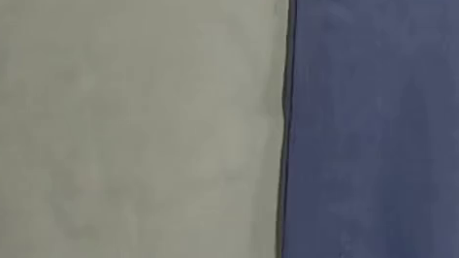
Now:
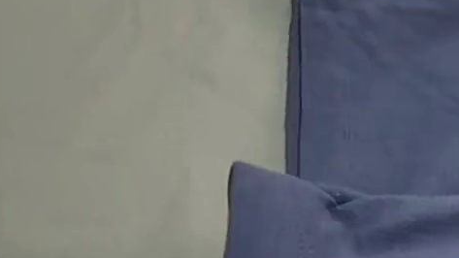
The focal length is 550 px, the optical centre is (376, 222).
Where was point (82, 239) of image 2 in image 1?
out of view
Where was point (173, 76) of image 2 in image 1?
out of view
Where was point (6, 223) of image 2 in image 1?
out of view
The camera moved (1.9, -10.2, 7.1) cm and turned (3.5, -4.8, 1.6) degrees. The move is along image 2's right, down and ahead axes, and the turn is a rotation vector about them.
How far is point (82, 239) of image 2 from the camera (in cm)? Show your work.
Match in image 1: out of view, so can't triangulate
Depth ≈ 15.3 cm
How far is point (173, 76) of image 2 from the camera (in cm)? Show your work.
Match in image 1: out of view, so can't triangulate
Depth ≈ 20.2 cm
